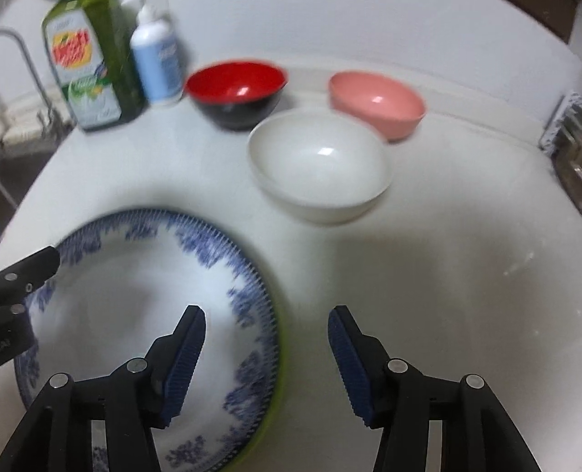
Let me know the depth of the spot at pixel 53,127. The spot at pixel 53,127 sits about 305 mm away.
Let me know the depth of the spot at pixel 143,197. The spot at pixel 143,197 sits about 250 mm away.
Let me know the depth of the spot at pixel 121,294. The spot at pixel 121,294 sits about 181 mm away.
